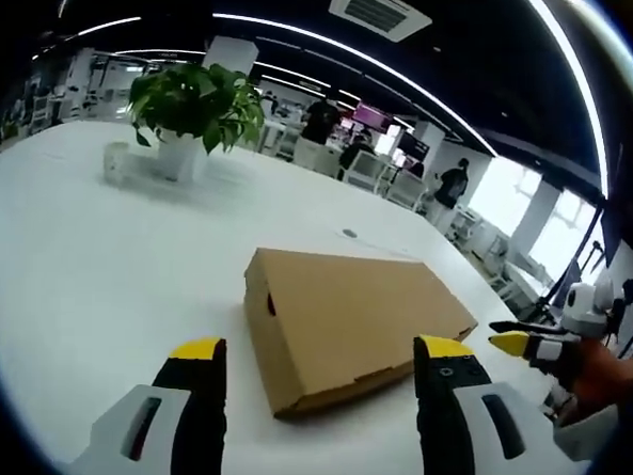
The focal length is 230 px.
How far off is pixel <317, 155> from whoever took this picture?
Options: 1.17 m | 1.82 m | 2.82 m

2.82 m

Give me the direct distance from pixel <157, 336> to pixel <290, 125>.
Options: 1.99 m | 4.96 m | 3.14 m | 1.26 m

3.14 m

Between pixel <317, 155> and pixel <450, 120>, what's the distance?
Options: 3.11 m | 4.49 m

4.49 m

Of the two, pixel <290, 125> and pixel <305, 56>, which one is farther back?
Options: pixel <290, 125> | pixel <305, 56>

pixel <305, 56>

